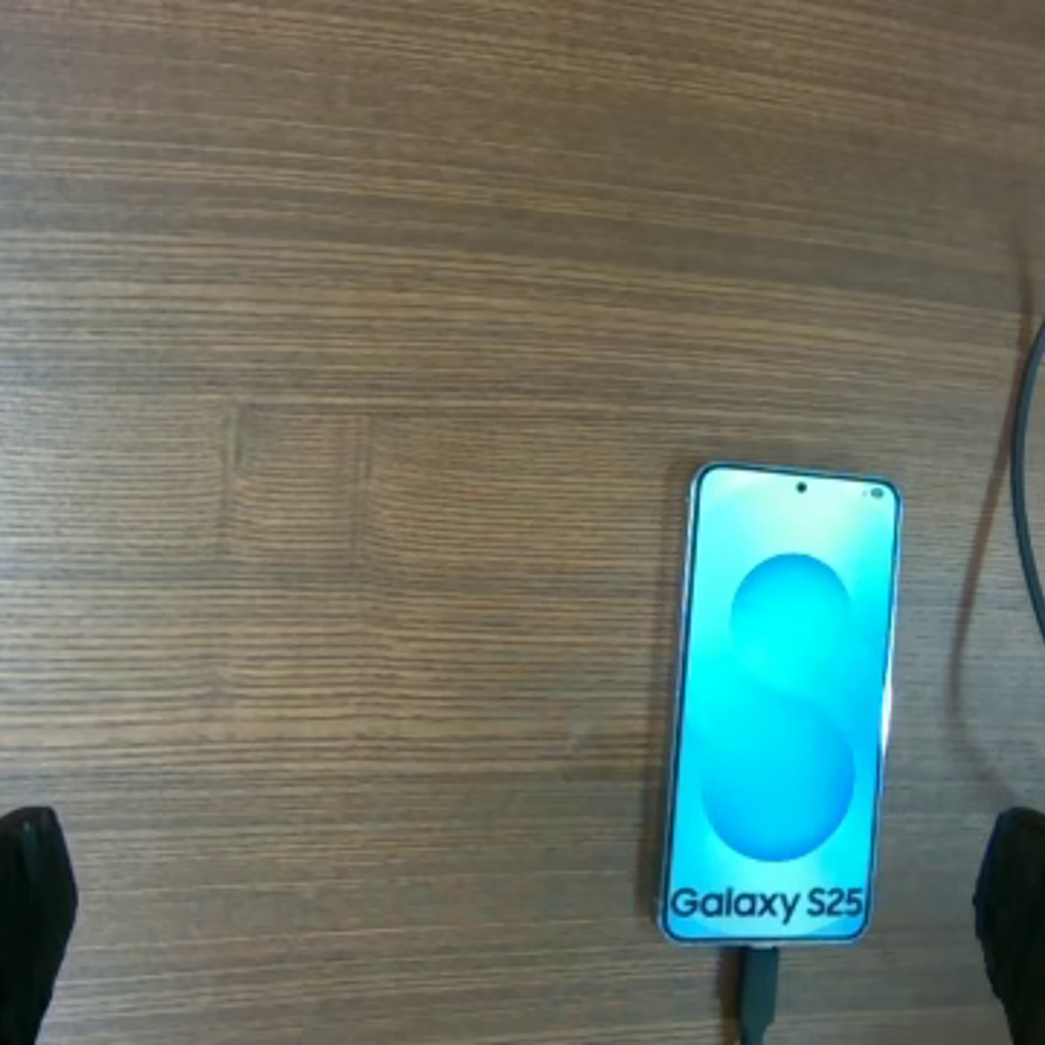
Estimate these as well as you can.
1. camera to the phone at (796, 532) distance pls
29.1 cm
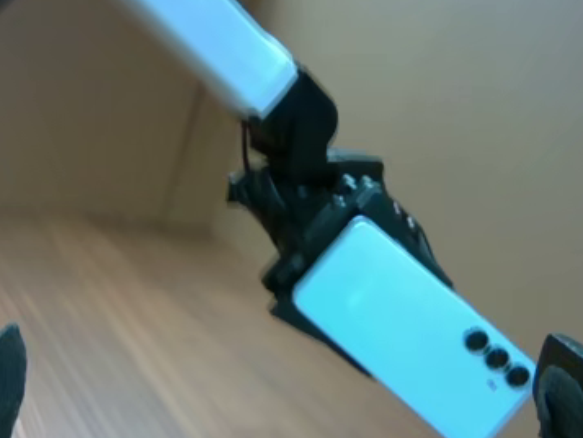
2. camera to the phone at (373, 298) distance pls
33.6 cm
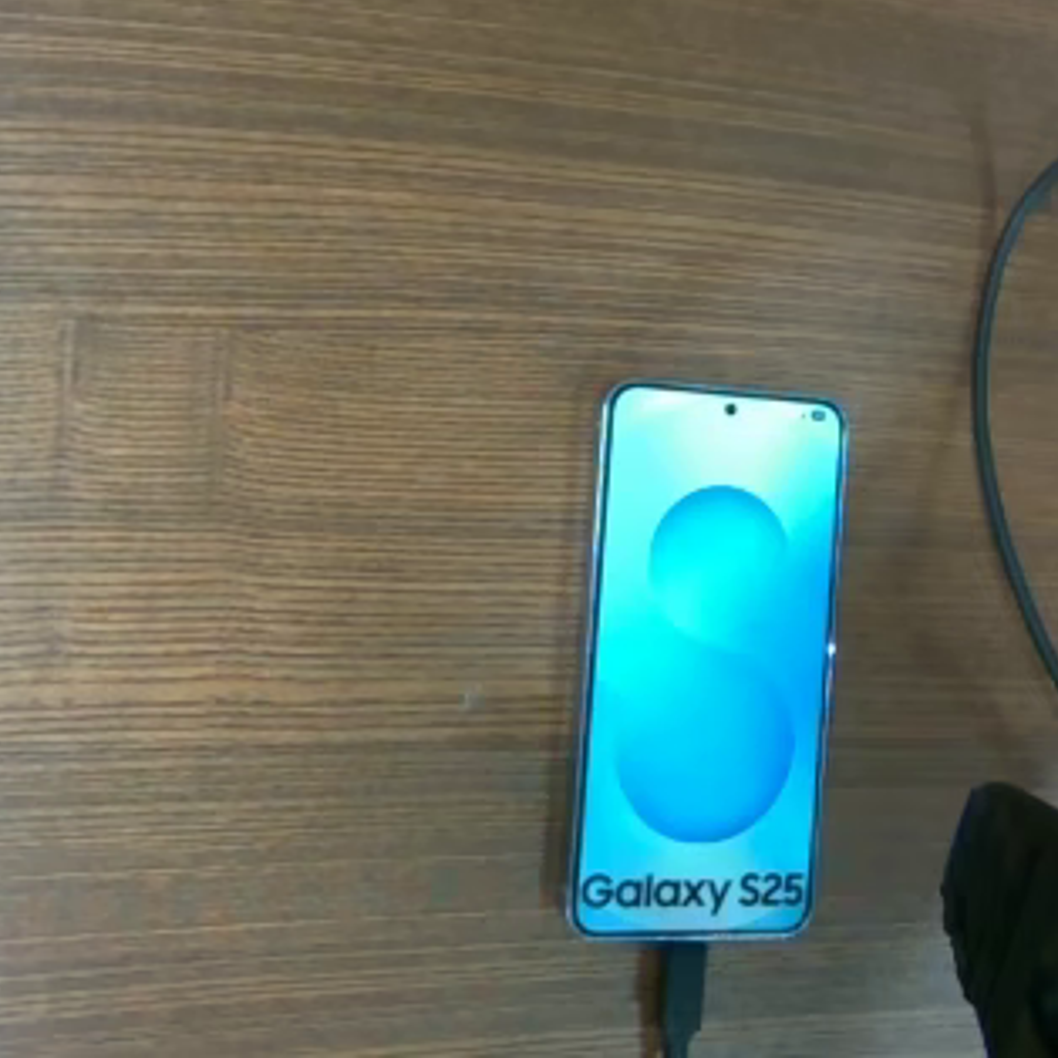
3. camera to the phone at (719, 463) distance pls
29.1 cm
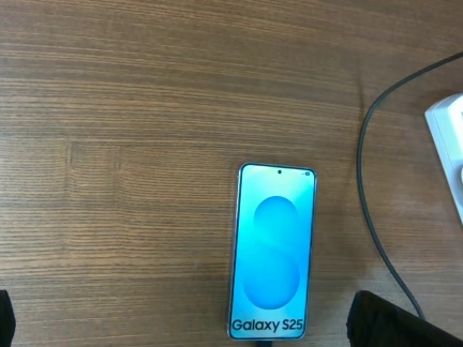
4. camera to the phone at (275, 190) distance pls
29.1 cm
